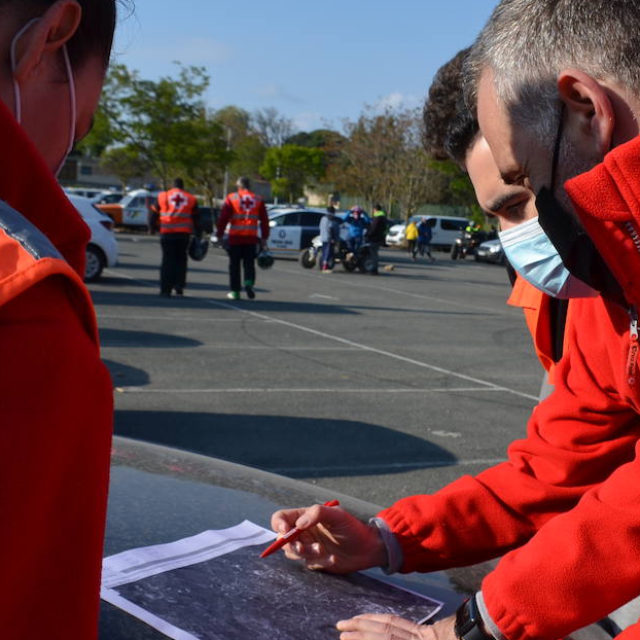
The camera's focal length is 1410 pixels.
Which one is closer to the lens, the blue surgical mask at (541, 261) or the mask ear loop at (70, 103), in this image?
mask ear loop
